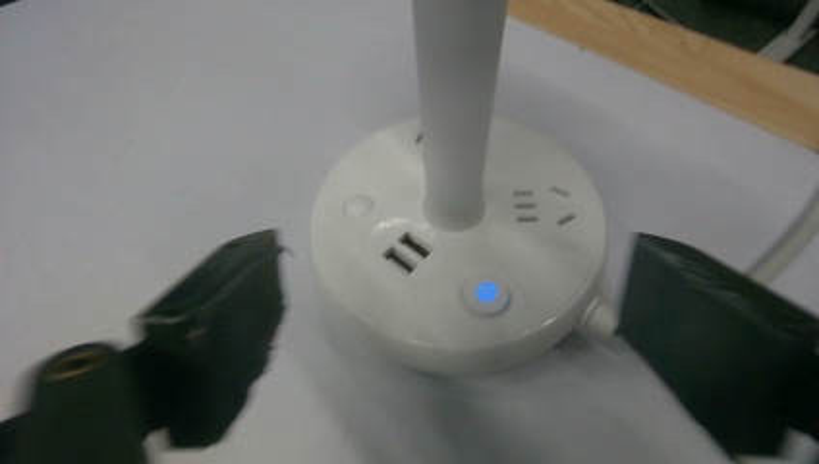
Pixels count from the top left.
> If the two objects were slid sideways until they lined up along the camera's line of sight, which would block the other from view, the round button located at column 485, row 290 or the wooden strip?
the round button
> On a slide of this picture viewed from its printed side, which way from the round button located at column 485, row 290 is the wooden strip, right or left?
right
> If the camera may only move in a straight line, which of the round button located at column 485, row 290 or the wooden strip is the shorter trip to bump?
the round button
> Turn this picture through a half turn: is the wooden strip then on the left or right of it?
left
